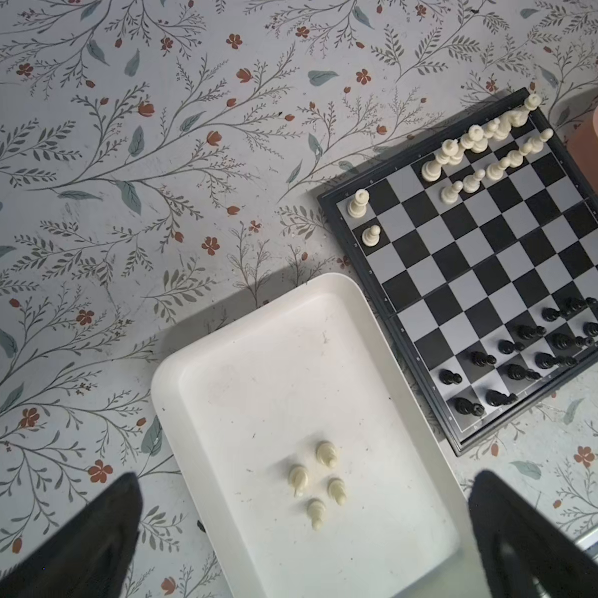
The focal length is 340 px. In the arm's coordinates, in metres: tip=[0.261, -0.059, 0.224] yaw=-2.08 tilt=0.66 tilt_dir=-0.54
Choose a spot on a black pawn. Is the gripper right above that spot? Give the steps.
Black pawn: at (449, 376)
Where the gripper would land: (296, 409)
Offset right in the image ≈ 0.133 m
Offset up in the image ≈ 0.025 m
Image right, in the arm's axes = (cos(yaw), sin(yaw)) = (cos(-2.08), sin(-2.08)) = (-0.487, -0.873)
Image up, in the arm's axes = (-sin(yaw), cos(yaw)) = (0.873, -0.487)
Move = offset right · image right + offset up · image up = 0.133 · (-0.487, -0.873) + 0.025 · (0.873, -0.487) = (-0.043, -0.128) m
New position = tip + move = (0.261, -0.059) + (-0.043, -0.128) = (0.218, -0.187) m
Length of the move = √((-0.043)² + (-0.128)²) = 0.135 m
Lined up (within 0.02 m)? 0.135 ≥ 0.02, so no
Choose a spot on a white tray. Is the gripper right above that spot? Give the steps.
White tray: at (293, 378)
Where the gripper would land: (296, 409)
Offset right in the image ≈ -0.003 m
Offset up in the image ≈ 0.024 m
Image right, in the arm's axes = (cos(yaw), sin(yaw)) = (cos(-2.08), sin(-2.08)) = (-0.487, -0.873)
Image up, in the arm's axes = (-sin(yaw), cos(yaw)) = (0.873, -0.487)
Move = offset right · image right + offset up · image up = -0.003 · (-0.487, -0.873) + 0.024 · (0.873, -0.487) = (0.022, -0.009) m
New position = tip + move = (0.261, -0.059) + (0.022, -0.009) = (0.283, -0.068) m
Length of the move = √(0.022² + (-0.009)²) = 0.024 m
Lined up (within 0.02 m)? 0.024 ≥ 0.02, so no
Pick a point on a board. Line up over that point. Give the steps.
Board: at (462, 272)
Where the gripper would land: (296, 409)
Offset right in the image ≈ 0.154 m
Offset up in the image ≈ 0.112 m
Image right, in the arm's axes = (cos(yaw), sin(yaw)) = (cos(-2.08), sin(-2.08)) = (-0.487, -0.873)
Image up, in the arm's axes = (-sin(yaw), cos(yaw)) = (0.873, -0.487)
Move = offset right · image right + offset up · image up = 0.154 · (-0.487, -0.873) + 0.112 · (0.873, -0.487) = (0.023, -0.189) m
New position = tip + move = (0.261, -0.059) + (0.023, -0.189) = (0.284, -0.248) m
Length of the move = √(0.023² + (-0.189)²) = 0.190 m
Already lined up (within 0.02 m)? 0.190 ≥ 0.02, so no
